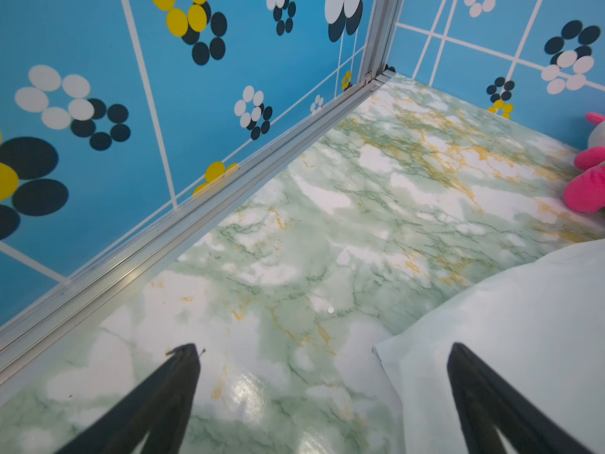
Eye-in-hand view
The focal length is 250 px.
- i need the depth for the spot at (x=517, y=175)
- 299 mm
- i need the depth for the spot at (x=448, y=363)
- 91 mm
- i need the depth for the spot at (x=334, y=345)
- 181 mm
